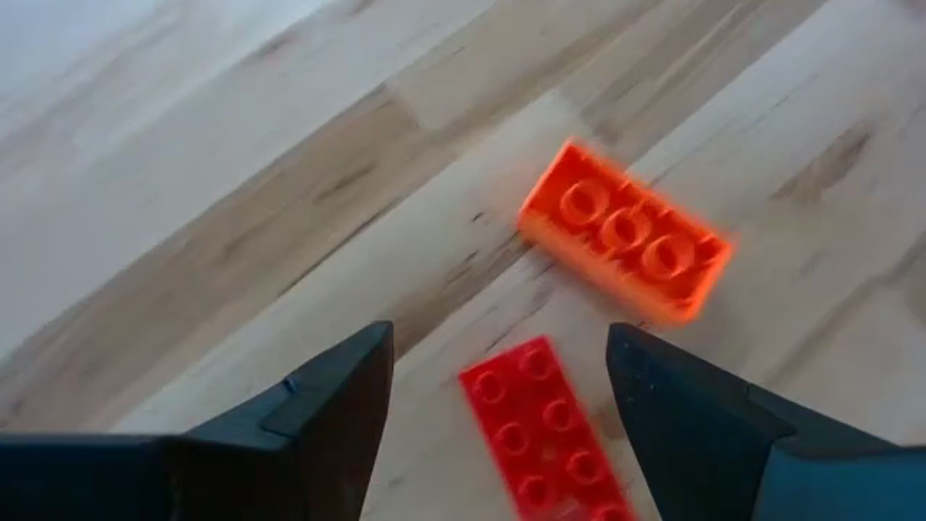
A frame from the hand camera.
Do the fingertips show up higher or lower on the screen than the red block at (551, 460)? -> Higher.
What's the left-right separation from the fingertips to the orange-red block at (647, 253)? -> Right 4.8 centimeters.
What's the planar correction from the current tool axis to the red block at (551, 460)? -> Right 1.5 centimeters, down 4.5 centimeters.
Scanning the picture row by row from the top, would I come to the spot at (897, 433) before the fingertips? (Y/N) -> N.
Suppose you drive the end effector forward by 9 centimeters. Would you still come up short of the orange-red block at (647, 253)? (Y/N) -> N.
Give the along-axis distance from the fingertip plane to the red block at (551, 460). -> Roughly 1.2 centimeters.
